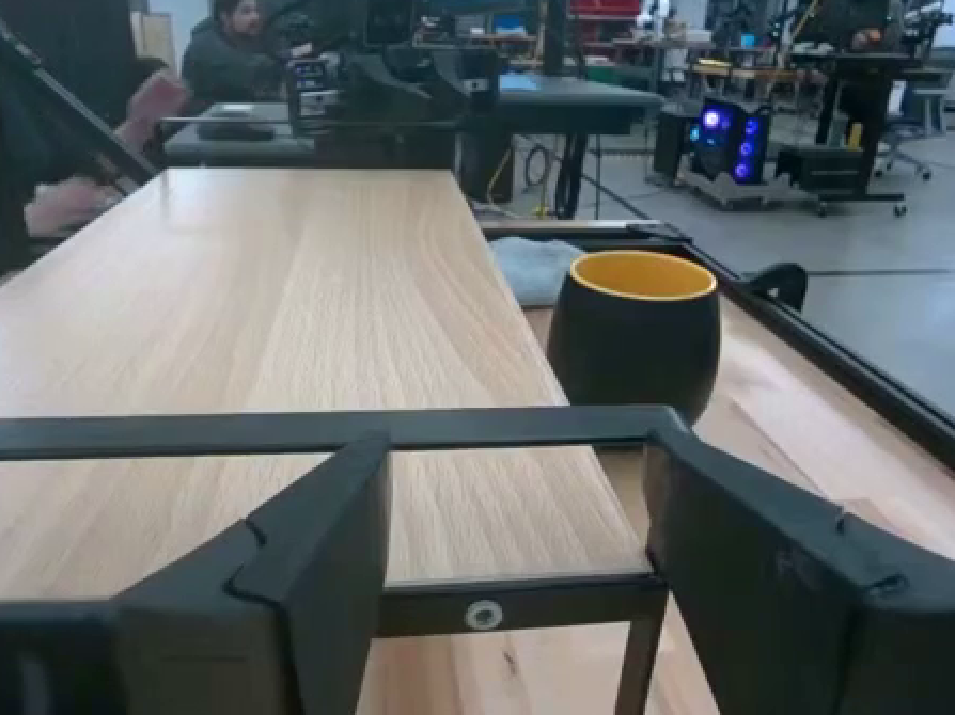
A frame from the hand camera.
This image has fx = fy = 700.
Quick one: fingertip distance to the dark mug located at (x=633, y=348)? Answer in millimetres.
About 296 millimetres.
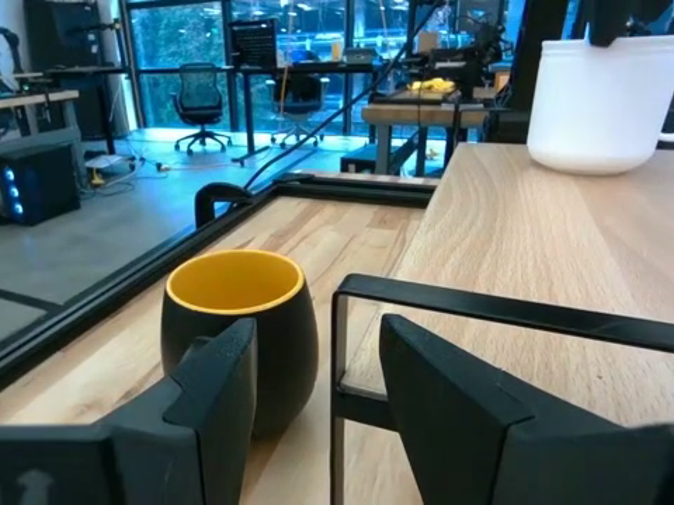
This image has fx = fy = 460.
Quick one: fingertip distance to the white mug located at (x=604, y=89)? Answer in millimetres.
About 314 millimetres.
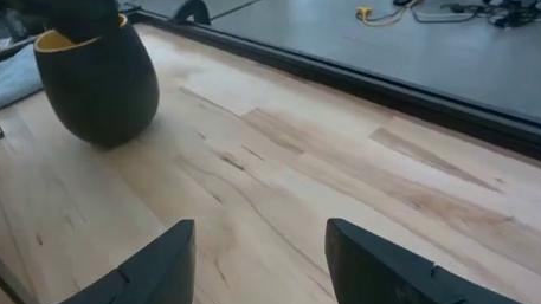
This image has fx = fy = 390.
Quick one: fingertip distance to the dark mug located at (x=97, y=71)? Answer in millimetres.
About 271 millimetres.
